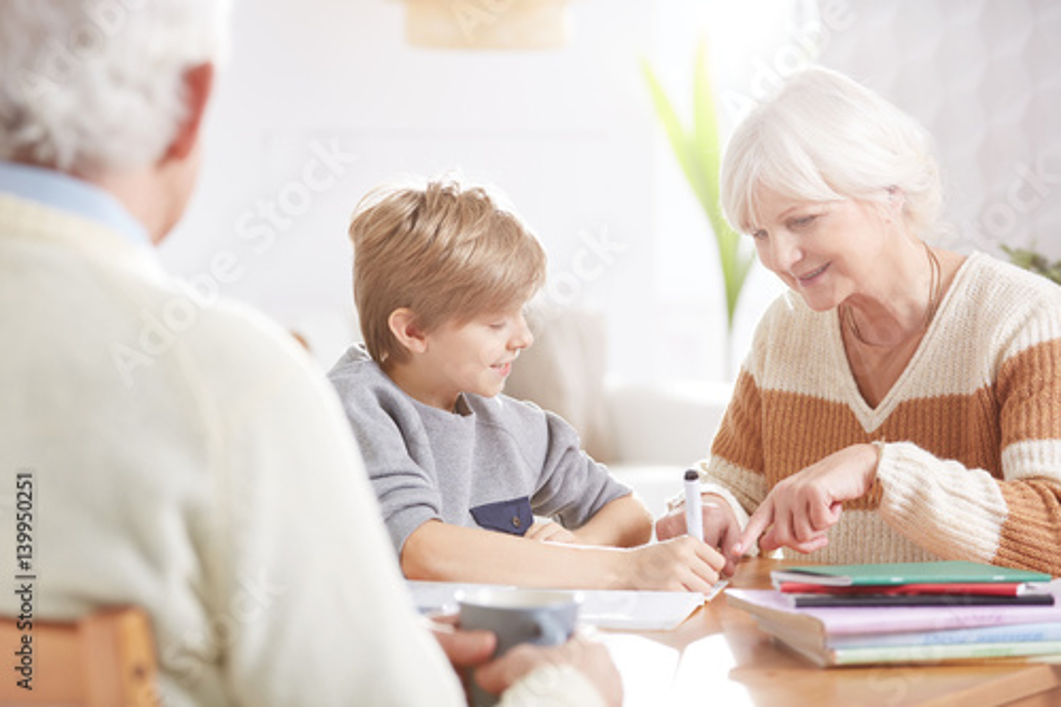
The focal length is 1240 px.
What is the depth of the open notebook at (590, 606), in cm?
123.8
